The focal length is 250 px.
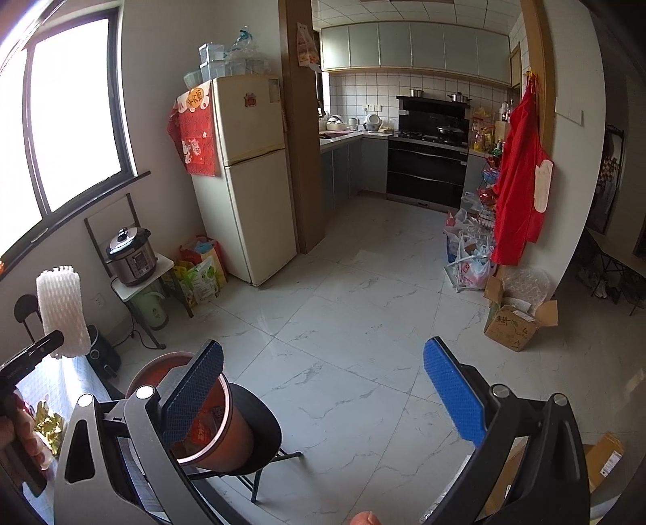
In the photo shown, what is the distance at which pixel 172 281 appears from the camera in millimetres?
1440

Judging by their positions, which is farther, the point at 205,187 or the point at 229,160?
the point at 205,187

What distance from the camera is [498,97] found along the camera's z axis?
1.78m

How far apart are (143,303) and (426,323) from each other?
1.73 meters

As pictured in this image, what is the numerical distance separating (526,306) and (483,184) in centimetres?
137.4

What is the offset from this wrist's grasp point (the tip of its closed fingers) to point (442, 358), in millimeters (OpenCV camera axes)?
(53, 4, -33)

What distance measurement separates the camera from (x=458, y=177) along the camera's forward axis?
225.0cm

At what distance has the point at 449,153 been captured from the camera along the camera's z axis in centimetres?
214.9

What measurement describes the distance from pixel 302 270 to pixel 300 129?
3.341ft

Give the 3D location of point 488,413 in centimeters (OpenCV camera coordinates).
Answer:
(6.1, 5.3, 6.4)

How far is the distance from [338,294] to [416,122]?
2346mm

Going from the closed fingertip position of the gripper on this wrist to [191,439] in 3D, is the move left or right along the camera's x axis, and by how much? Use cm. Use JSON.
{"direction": "left", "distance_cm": 31.1}

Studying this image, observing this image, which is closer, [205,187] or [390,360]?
[390,360]

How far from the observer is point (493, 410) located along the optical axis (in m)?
0.06

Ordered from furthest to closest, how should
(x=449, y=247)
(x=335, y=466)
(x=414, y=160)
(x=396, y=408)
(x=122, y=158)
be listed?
(x=414, y=160)
(x=449, y=247)
(x=122, y=158)
(x=396, y=408)
(x=335, y=466)

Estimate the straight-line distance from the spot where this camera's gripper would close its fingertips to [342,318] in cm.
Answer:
134.8

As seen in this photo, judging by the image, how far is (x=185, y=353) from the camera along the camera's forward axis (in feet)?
1.51

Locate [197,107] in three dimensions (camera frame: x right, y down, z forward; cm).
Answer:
(-68.8, -89.8, 103.9)

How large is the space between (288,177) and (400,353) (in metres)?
1.31

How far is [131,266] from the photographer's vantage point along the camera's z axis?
101.7cm

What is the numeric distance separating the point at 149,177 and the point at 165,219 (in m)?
0.33

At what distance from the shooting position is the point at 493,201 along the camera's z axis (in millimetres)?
1702

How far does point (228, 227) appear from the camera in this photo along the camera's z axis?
1.47 m

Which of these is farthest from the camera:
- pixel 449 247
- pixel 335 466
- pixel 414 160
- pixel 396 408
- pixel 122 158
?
pixel 414 160

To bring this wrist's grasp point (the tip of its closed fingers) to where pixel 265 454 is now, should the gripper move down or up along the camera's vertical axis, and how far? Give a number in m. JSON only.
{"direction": "down", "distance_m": 0.447}

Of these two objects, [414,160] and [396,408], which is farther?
[414,160]

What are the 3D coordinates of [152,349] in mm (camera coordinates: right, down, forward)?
(-1068, 507, 1246)
